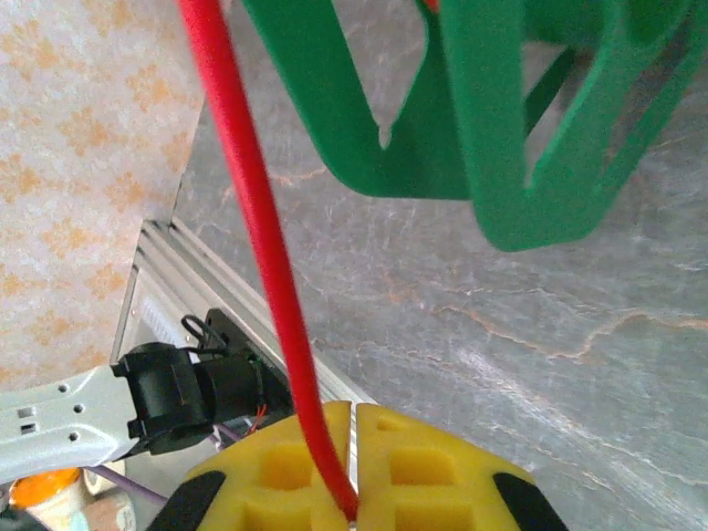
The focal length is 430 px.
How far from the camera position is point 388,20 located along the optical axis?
13.82 inches

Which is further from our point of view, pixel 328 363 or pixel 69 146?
pixel 69 146

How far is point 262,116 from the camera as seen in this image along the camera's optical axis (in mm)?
453

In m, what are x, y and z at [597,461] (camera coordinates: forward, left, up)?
(0.256, -0.143, -0.119)

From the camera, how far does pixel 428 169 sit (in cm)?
17.4

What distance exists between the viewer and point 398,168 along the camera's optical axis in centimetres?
16.2

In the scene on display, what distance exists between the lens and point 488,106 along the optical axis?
95 millimetres

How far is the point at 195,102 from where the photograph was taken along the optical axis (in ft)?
1.95

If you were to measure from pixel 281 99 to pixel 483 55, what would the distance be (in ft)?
1.25

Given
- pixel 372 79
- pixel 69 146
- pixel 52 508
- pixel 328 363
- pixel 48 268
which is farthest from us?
pixel 52 508

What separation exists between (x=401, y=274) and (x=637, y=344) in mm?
165

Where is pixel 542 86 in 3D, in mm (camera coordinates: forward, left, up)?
(269, -115, 110)

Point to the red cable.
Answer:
(257, 221)

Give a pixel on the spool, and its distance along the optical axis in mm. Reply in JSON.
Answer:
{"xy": [499, 122], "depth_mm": 100}

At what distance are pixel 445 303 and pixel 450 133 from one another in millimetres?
170

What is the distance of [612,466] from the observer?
251 mm

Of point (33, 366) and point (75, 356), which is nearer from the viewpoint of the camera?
point (33, 366)

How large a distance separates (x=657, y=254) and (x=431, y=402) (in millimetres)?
180

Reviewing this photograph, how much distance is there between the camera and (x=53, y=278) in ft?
1.87
